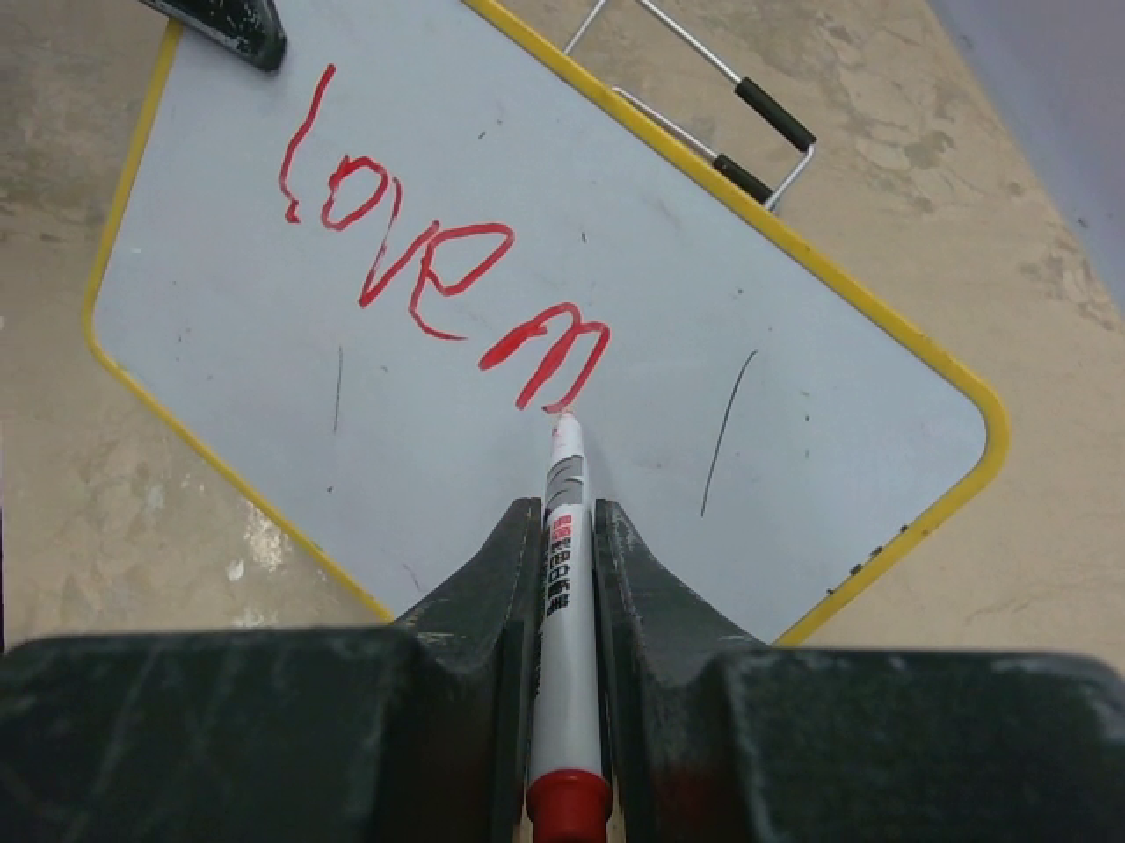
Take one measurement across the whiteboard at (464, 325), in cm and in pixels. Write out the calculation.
Actual size ≈ 29.5 cm
Endpoints: (155, 81), (829, 613)
Size in the image = √((829 - 155)² + (613 - 81)²) = 859 px
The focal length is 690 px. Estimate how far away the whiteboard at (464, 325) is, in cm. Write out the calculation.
Depth = focal length × actual size / size in the image = 690 × 29.5 / 859 = 23.7 cm
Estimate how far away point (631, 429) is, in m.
0.220
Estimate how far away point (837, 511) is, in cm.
20.4
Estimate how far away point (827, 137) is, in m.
0.506
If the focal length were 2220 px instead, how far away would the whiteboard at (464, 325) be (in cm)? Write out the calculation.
Depth = focal length × actual size / size in the image = 2220 × 29.5 / 859 = 76.2 cm
